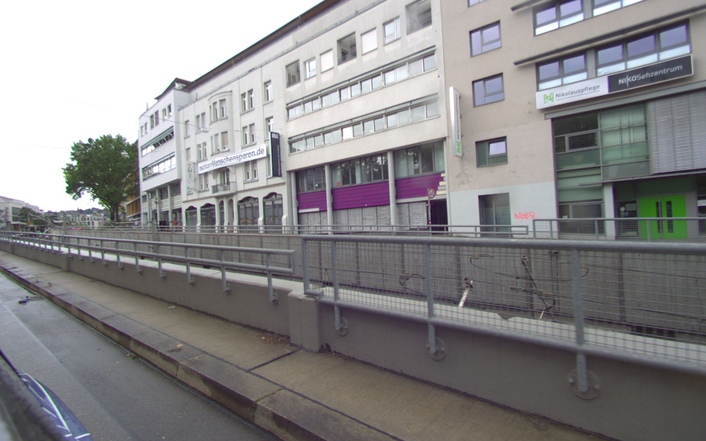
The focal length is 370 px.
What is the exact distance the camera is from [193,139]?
44801 mm

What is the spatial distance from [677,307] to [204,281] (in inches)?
815

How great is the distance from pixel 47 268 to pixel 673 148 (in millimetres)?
25482

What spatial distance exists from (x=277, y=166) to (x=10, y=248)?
2015cm

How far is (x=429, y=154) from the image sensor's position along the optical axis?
29.4 meters

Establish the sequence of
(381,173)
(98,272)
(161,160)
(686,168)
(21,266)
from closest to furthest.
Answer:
(98,272)
(21,266)
(686,168)
(381,173)
(161,160)

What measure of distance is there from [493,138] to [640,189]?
25.2ft

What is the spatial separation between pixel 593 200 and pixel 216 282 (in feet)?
67.3

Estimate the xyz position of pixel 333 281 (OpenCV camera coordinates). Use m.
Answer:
(-0.79, 2.35, 14.68)

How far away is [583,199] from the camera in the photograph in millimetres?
19769

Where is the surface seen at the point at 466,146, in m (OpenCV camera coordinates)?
(7.00, -4.42, 23.09)

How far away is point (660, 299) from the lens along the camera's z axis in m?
8.24

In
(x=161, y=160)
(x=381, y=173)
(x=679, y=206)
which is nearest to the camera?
(x=679, y=206)

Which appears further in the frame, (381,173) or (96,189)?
(96,189)

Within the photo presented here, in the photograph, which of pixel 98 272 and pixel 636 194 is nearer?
pixel 98 272

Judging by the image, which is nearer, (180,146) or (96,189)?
(180,146)

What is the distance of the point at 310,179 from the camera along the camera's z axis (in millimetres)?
35837

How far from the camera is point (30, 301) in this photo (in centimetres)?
727

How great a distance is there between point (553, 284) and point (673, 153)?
1318 cm

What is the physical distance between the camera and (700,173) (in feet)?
57.2

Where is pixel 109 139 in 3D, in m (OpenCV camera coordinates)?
(-47.57, -15.41, 71.79)

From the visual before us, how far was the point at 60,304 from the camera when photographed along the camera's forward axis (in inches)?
256

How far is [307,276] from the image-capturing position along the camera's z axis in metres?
15.6
